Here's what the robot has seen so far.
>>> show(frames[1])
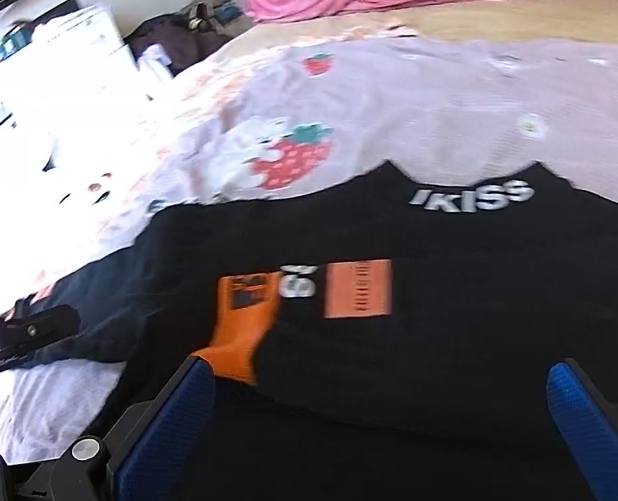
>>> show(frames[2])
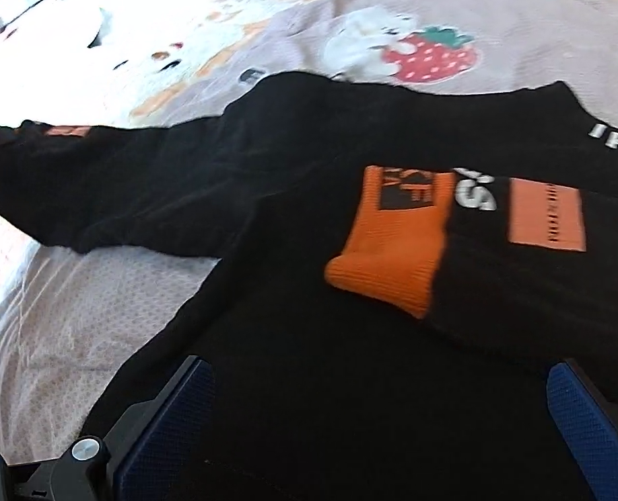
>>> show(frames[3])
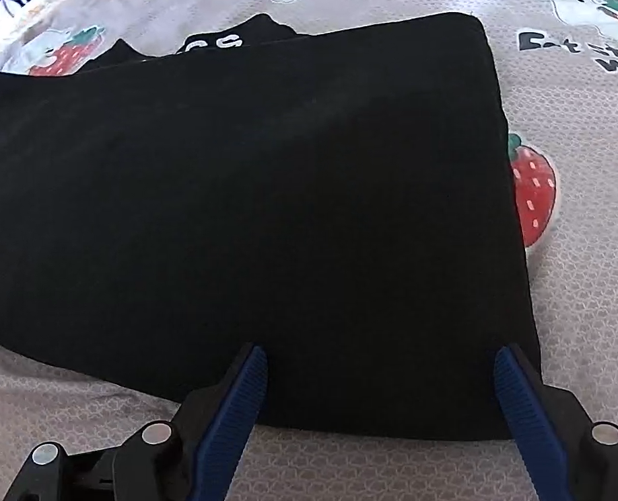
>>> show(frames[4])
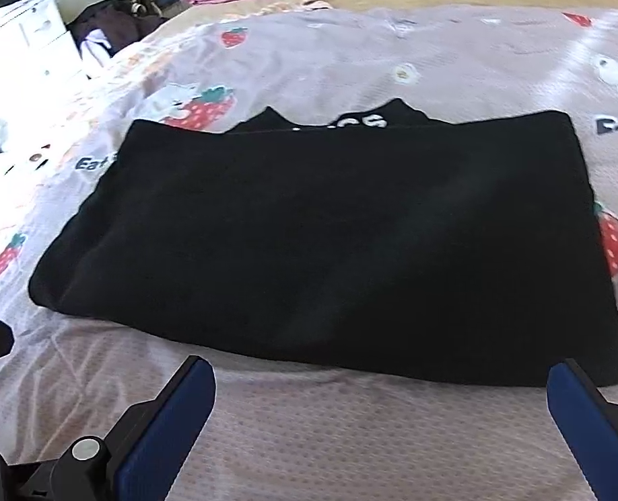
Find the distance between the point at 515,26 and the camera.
480 mm
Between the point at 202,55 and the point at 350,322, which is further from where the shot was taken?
The point at 202,55
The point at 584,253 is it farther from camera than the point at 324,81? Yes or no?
No
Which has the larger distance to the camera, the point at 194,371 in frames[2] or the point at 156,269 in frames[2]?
The point at 156,269 in frames[2]
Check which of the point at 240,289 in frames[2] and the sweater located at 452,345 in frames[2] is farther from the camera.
The point at 240,289 in frames[2]
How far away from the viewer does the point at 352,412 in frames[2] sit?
153 mm
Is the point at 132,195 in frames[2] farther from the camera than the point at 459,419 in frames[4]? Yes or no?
Yes
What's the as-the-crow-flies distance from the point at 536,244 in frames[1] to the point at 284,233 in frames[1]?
193 mm
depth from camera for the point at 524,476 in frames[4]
142 mm
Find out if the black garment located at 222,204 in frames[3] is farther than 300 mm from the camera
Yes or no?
No
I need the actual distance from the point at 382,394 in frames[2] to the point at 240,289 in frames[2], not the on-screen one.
84 mm
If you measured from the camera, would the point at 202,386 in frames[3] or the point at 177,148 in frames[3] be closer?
The point at 202,386 in frames[3]
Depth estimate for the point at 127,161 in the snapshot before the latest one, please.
190 mm
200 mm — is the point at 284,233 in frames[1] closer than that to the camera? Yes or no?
No
